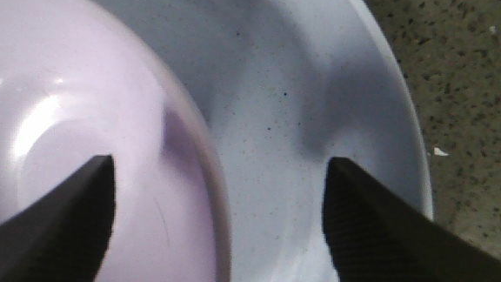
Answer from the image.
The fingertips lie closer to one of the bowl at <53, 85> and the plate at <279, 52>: the plate.
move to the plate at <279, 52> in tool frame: Right by 0.7 inches / up by 1.2 inches / forward by 1.2 inches.
